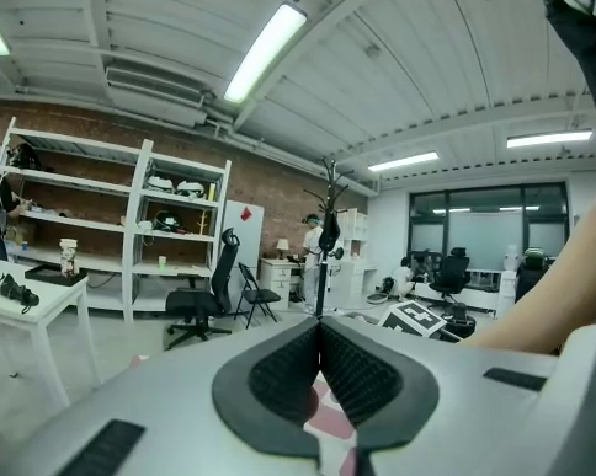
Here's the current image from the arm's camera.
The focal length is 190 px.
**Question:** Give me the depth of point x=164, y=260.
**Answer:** 1.92 m, roughly.

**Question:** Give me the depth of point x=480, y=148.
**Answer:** It's 2.02 m away.

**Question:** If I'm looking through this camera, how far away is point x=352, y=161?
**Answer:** 3.59 m, roughly.

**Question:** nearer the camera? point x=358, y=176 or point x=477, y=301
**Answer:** Should be point x=477, y=301.

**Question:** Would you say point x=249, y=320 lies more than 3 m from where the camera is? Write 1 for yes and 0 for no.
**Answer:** 0

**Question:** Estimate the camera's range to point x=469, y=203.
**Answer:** Around 3.03 m.

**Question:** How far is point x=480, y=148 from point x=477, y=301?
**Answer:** Roughly 2.94 m in a straight line.

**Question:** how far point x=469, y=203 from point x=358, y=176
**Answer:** Around 2.70 m.

